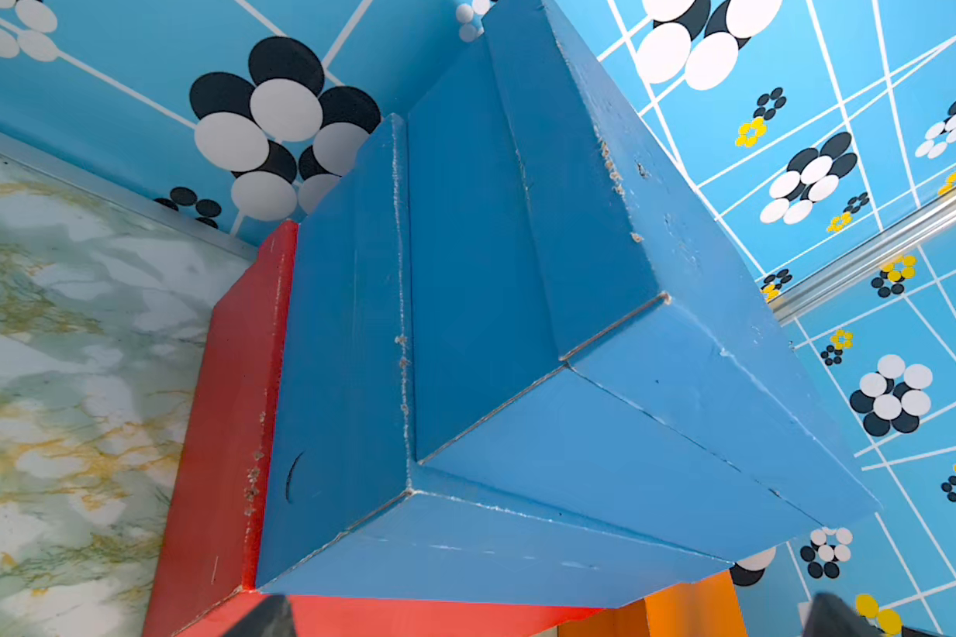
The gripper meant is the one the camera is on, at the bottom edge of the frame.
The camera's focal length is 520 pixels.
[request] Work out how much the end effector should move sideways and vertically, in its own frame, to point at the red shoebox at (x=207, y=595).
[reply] Left: 16.9 cm; down: 14.5 cm
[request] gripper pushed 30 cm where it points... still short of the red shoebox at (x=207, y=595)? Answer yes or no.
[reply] No
